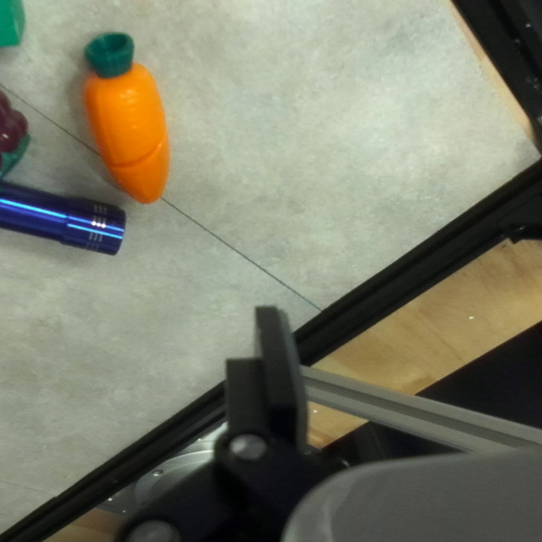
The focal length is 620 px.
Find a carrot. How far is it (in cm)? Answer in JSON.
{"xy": [125, 111], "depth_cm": 26.7}
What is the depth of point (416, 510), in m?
0.07
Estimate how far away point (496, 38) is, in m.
0.30
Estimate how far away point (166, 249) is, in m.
0.36
